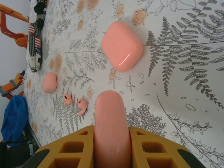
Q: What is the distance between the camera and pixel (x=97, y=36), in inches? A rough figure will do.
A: about 9 inches
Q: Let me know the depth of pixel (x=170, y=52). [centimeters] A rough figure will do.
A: about 13 centimeters
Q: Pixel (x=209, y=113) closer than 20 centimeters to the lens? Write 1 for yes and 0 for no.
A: 1
